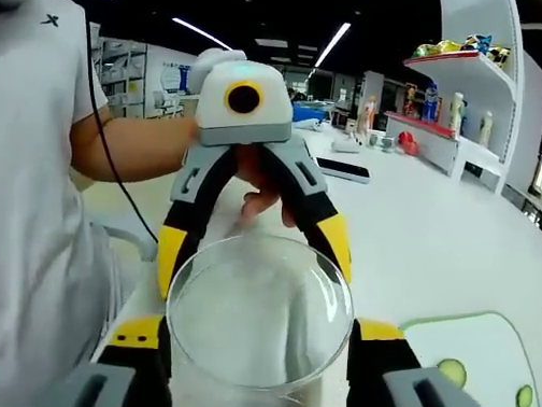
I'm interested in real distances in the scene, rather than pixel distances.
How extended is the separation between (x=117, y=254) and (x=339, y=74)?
651.4 cm

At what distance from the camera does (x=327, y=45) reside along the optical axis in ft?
15.049

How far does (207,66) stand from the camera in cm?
15.2

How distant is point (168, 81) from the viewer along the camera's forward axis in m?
4.889

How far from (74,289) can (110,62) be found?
496.5cm

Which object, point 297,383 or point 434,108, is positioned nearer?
point 297,383

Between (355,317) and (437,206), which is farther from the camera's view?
(437,206)

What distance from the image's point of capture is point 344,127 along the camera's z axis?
1140mm

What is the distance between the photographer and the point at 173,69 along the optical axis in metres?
4.932

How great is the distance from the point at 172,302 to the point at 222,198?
0.213 metres

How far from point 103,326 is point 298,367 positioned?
0.246 meters

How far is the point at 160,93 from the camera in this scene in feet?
15.640

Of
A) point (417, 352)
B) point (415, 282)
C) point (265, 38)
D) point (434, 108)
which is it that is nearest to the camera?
point (417, 352)

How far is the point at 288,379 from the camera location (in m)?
0.086

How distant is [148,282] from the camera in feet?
0.539

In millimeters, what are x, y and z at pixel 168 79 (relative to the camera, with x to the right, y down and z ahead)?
(-2631, -3296, 4878)

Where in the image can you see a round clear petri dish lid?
[258, 313]

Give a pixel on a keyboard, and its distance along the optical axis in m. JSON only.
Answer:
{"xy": [343, 170], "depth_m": 0.447}

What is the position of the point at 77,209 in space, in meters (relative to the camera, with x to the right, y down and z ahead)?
(-0.256, 0.005, 0.222)
